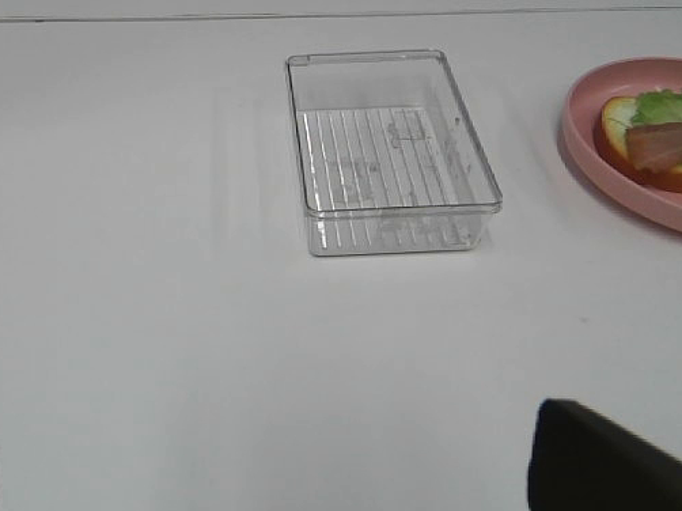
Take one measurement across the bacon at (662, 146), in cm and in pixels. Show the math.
Real span ~ 3.6 cm
Edges: (661, 124), (665, 171)
Span in pixels = sqrt((665 - 661)**2 + (171 - 124)**2) = 47 px
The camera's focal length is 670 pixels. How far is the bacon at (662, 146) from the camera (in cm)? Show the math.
Distance = focal length * real span / span in pixels = 670 * 3.6 / 47 = 51.3 cm
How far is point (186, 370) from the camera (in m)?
0.42
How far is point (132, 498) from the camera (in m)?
0.36
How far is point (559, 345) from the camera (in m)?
0.43
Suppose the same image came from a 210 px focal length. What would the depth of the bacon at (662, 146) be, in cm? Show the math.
Distance = focal length * real span / span in pixels = 210 * 3.6 / 47 = 16.1 cm
